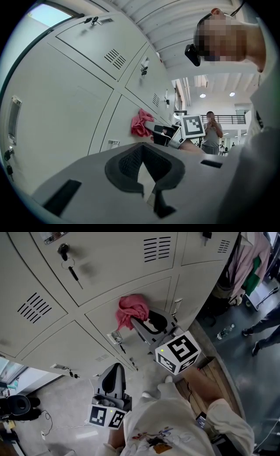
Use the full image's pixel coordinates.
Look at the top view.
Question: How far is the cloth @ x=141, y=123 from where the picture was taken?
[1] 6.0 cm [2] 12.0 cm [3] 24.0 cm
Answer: 3

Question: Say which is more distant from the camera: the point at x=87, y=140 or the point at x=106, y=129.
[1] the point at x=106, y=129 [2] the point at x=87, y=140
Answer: 1

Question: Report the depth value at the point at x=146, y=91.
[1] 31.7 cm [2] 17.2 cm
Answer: 1

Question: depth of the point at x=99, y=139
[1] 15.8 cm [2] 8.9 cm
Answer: 1

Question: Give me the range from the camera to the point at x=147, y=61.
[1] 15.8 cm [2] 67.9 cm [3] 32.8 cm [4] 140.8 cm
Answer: 3

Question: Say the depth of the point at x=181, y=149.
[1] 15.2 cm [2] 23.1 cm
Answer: 1

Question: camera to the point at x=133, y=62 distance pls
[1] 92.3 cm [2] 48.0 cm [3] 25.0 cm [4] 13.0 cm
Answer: 3

